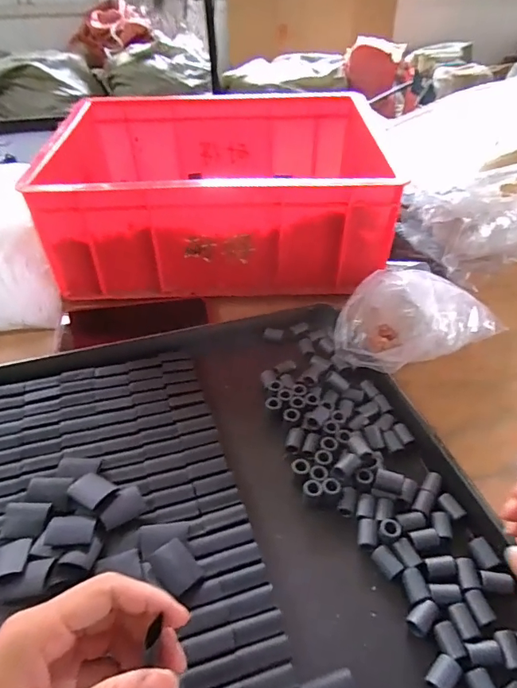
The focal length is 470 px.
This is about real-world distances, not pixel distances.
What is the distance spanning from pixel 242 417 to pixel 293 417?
46 millimetres

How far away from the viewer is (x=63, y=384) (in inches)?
17.65

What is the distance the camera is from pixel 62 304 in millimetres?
548

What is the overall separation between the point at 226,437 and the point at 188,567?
0.112 meters

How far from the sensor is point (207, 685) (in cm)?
26.9

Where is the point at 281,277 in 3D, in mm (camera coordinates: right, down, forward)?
(27, -80, 564)

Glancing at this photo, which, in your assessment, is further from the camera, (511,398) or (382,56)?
(382,56)

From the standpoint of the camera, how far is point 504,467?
0.392 meters

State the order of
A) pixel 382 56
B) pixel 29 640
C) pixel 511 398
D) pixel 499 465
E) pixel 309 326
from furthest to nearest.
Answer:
1. pixel 382 56
2. pixel 309 326
3. pixel 511 398
4. pixel 499 465
5. pixel 29 640

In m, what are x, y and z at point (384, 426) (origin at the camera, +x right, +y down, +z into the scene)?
(0.111, 0.073, 0.414)

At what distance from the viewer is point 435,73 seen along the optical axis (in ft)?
3.419

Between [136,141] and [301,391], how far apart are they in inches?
19.79

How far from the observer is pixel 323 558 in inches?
13.19

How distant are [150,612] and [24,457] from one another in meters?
0.208

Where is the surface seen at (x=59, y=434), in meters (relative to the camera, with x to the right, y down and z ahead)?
(-0.174, 0.079, 0.409)

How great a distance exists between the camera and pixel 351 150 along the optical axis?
2.402ft

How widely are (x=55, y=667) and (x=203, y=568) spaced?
10.5 centimetres

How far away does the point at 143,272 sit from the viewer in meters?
0.549

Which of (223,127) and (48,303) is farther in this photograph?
(223,127)

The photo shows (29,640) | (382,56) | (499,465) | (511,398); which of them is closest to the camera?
(29,640)

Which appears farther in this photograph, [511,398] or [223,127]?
[223,127]

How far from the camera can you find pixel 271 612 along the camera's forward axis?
0.301 metres

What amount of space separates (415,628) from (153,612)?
17.0 cm
